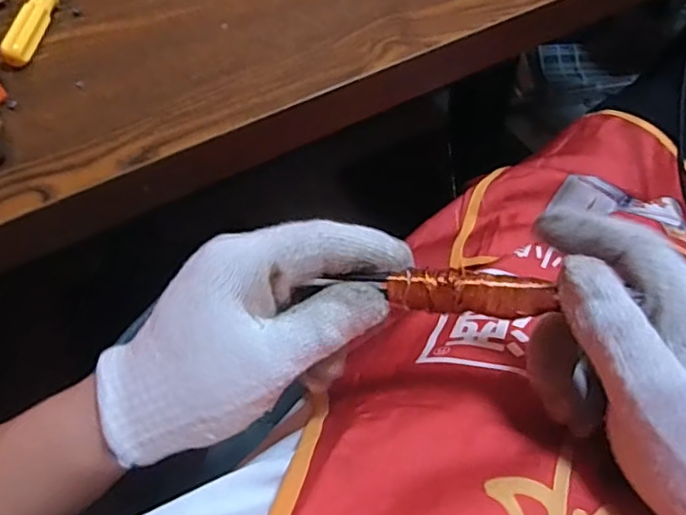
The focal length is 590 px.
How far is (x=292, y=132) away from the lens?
44.0cm

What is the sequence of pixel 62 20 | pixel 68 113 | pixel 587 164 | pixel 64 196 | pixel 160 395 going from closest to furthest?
pixel 160 395 < pixel 64 196 < pixel 68 113 < pixel 62 20 < pixel 587 164

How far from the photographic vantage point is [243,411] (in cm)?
26.3

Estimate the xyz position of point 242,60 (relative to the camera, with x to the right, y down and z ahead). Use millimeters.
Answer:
(-77, -150, 446)

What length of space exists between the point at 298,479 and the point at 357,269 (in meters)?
0.098

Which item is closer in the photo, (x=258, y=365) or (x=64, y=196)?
(x=258, y=365)

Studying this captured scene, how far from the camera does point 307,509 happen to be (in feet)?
0.791

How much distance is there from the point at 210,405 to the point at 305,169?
1036mm

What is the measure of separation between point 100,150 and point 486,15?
30.5 centimetres

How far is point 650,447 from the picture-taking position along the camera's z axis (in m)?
0.227

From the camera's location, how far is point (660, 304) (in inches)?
9.65

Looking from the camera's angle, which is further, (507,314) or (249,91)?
(249,91)

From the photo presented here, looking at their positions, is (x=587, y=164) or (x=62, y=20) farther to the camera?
(x=587, y=164)

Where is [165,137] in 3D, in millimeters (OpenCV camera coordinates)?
(-121, -81, 396)

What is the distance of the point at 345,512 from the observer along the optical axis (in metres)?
0.241

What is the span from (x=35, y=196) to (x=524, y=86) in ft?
4.141

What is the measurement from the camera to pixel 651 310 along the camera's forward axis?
0.812ft

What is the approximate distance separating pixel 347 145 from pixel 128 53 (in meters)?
0.839

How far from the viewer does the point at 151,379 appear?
0.849ft

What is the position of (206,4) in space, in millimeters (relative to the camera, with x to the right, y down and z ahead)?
(-116, -213, 492)

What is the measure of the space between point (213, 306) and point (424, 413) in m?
0.119

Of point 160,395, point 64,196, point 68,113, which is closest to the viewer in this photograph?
point 160,395

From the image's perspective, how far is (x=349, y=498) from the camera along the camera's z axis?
0.812ft
